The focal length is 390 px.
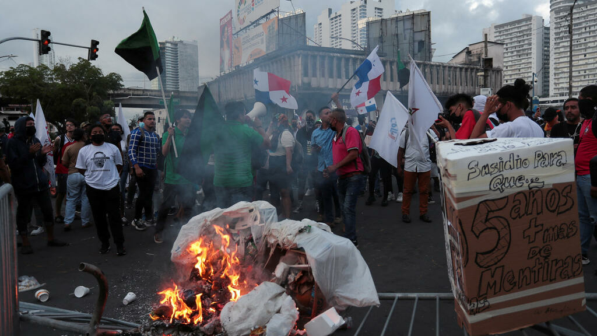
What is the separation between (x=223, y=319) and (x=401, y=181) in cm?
726

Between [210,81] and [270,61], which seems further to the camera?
[210,81]

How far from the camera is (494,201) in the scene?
1.68 metres

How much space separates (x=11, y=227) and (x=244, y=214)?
1.57 metres

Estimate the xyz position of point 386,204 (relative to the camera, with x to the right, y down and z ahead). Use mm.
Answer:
(2002, 831, 8969)

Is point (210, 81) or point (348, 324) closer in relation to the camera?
point (348, 324)

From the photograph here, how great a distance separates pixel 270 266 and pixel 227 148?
8.36 feet

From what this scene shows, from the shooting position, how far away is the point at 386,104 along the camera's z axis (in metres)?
7.49

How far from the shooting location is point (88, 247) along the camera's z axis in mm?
6426

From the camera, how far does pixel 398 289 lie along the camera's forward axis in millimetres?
4250

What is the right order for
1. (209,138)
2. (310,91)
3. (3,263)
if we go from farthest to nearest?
(310,91)
(209,138)
(3,263)

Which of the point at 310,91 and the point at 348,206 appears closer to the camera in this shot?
the point at 348,206

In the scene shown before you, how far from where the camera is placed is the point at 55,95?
127 ft

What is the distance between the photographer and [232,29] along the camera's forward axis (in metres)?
43.4

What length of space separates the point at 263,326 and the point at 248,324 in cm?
10

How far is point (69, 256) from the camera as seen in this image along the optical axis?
597 centimetres

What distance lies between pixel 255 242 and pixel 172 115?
484cm

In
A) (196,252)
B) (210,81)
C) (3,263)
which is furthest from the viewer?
(210,81)

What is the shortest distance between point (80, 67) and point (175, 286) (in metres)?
43.4

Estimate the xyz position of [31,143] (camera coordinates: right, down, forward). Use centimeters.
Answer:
(-430, -39, 634)

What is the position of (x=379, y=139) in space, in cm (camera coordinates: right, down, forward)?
(153, -54, 741)

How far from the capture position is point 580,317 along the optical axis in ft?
11.0

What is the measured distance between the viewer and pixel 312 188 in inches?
460
